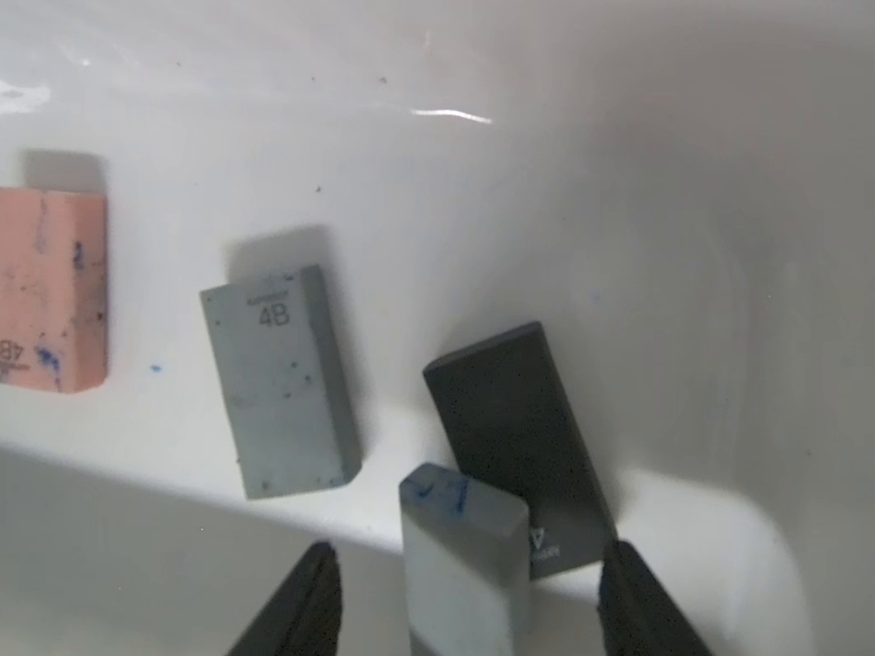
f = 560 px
8 cm forward along the gripper axis — would that still leave it short of the grey eraser at 271,331? Reply YES or NO.
NO
Tell me the sideways offset of the black eraser at 497,389 relative to the end effector. Reply in plain English.
It comes to 0.4 cm to the right.
Please find the distance between the pink eraser at 45,228 and the gripper's fingertips. Reply in plain English.
Close to 11.6 cm.
Relative to the hand, does the grey eraser at 271,331 fall on the left or right? Reply in plain English.
Left, that's it.
For the black eraser at 497,389, give the up-or-down offset from the gripper's boresight in the wrist image. Reply in plain English.
About 1.9 cm up.
To get the grey eraser at 271,331 straight ahead of the gripper, up or down in its camera view? Reply in plain English.
Head up to aim at the grey eraser at 271,331.
Please estimate how far the black eraser at 497,389 lies ahead of the gripper tips along its pointing axis. Reply in plain English.
Close to 2.5 cm.
